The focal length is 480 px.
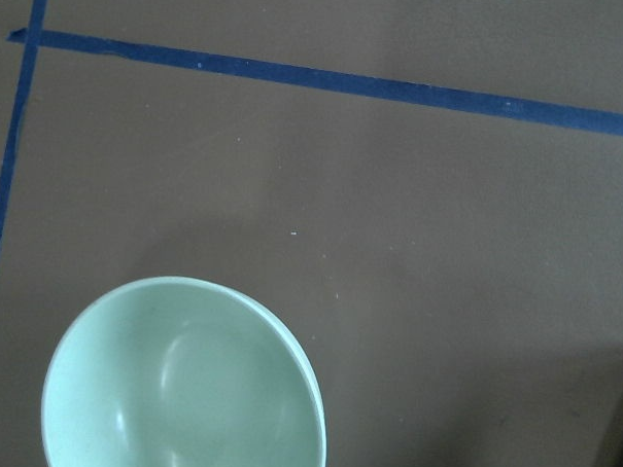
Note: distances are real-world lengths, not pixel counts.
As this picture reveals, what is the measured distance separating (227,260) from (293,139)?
0.07 m

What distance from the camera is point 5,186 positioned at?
292mm

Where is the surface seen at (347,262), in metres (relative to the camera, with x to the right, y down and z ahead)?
(0.019, 0.015, 0.248)

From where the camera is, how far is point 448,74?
23.7cm

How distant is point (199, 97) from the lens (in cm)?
26.5

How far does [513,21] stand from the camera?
0.23m

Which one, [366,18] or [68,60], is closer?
[366,18]

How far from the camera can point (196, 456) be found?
10.19 inches

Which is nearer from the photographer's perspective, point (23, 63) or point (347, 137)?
point (347, 137)

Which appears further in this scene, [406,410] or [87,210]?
[87,210]

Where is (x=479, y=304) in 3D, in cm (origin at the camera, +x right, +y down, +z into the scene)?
(8.2, 3.5, 23.4)

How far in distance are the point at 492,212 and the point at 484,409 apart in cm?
9.7

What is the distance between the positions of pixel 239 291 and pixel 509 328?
139mm

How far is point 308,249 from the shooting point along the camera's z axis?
0.827 ft

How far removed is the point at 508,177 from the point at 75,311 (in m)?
0.25

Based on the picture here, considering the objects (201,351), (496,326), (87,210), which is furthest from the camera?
(87,210)

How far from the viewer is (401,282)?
0.24 meters

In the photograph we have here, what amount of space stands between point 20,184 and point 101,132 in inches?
2.51

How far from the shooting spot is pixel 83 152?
280mm

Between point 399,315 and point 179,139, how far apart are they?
15.4 cm

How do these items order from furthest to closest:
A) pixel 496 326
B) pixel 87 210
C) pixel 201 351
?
1. pixel 87 210
2. pixel 201 351
3. pixel 496 326

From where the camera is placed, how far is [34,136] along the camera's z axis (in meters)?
0.29

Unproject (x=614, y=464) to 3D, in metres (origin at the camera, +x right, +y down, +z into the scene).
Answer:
(0.141, 0.108, 0.222)
